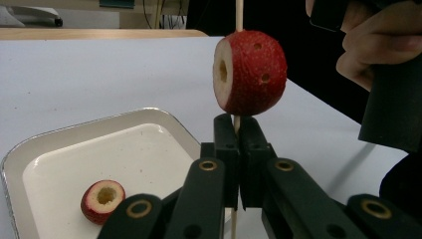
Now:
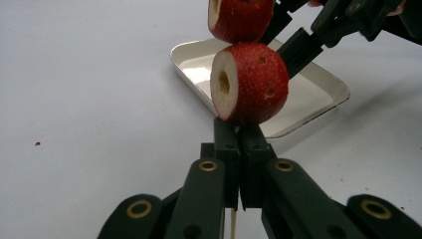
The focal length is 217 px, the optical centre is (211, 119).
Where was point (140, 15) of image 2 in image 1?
[19, 74]
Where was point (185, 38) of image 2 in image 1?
[66, 111]
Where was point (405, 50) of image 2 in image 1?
[320, 117]
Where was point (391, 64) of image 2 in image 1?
[303, 138]
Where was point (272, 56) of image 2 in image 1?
moved
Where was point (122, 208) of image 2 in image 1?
on the gripper
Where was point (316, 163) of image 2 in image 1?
out of view
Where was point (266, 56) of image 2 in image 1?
moved
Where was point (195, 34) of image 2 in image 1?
[84, 104]
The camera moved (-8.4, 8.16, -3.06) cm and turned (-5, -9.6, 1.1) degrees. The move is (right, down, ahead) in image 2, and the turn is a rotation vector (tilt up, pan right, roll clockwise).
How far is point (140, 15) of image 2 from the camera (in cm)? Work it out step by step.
Same point in image 1: (19, 74)
Lens distortion: small
With the camera's turn undone = (19, 74) rotated by (5, 9.6, -1.1) degrees = (72, 64)
Disparity in x = 72 − 140 = -68 px
Pixels from centre = 72 − 211 = -139 px
Depth = (focal length × move right − pixels from centre × move ahead) / disparity = (217 × (-8.4) − (-139) × (-3.06)) / (-68) = (-1822.8 − 425.34) / (-68) = -2248.14 / (-68) = 33.1 cm
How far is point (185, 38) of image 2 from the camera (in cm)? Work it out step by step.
Same point in image 1: (66, 111)
Lens distortion: small
With the camera's turn undone = (66, 111) rotated by (5, 9.6, -1.1) degrees = (113, 96)
Disparity in x = 113 − 185 = -72 px
Pixels from centre = 113 − 211 = -98 px
Depth = (focal length × move right − pixels from centre × move ahead) / disparity = (217 × (-8.4) − (-98) × (-3.06)) / (-72) = (-1822.8 − 299.88) / (-72) = -2122.68 / (-72) = 29.5 cm
